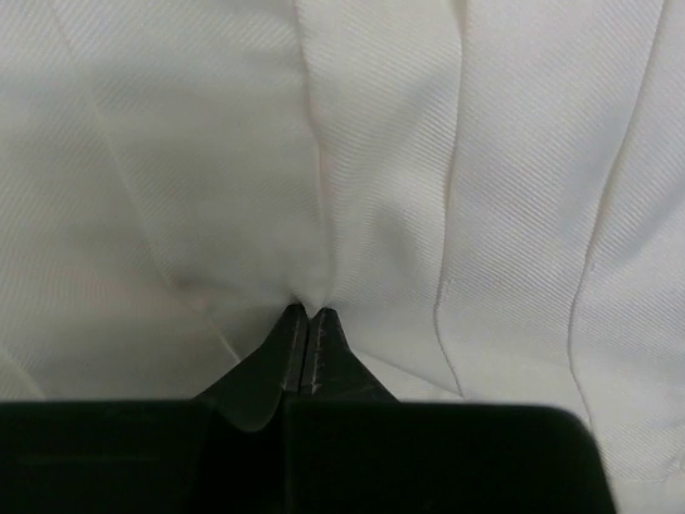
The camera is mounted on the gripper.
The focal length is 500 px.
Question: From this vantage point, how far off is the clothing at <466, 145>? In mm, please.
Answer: 139 mm

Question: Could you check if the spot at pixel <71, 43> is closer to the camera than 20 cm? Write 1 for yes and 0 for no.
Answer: 1

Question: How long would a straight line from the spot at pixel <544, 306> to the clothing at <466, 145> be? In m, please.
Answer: 0.069 m

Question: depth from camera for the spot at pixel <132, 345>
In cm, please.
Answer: 14.0 cm

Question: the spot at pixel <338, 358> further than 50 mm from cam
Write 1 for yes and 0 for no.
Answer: 1

